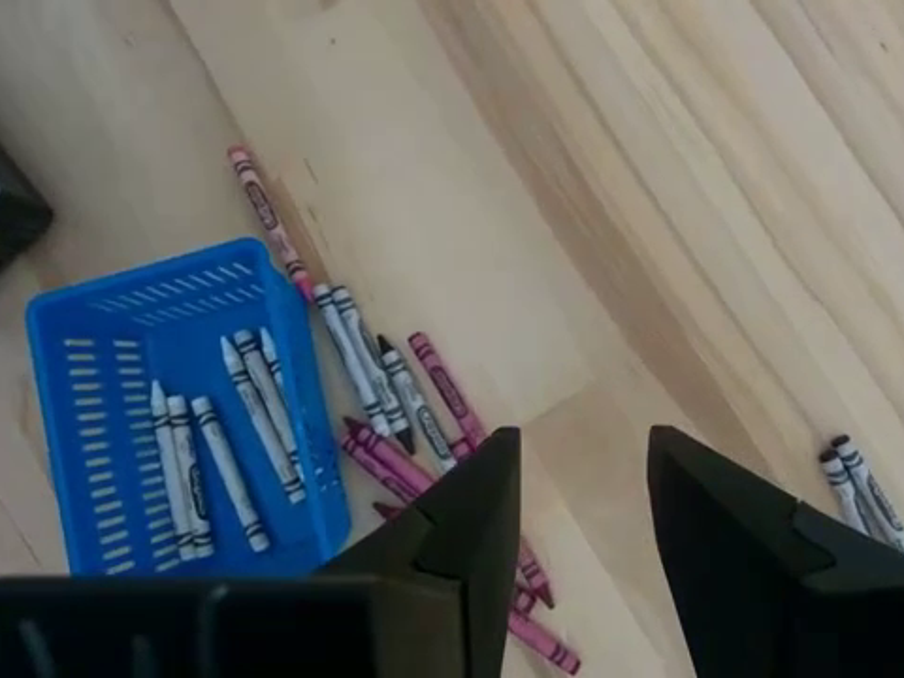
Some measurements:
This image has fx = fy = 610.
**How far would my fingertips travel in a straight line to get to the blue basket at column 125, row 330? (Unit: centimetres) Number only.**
28.4

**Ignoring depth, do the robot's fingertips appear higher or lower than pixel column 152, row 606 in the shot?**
higher

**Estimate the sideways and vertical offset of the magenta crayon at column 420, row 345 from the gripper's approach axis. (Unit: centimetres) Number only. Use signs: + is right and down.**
-6.5, 5.2

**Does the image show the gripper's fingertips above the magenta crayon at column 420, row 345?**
no

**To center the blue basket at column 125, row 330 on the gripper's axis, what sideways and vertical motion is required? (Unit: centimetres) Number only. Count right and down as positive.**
-21.1, 4.3

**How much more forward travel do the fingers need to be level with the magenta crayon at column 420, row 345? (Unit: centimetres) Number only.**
18.7

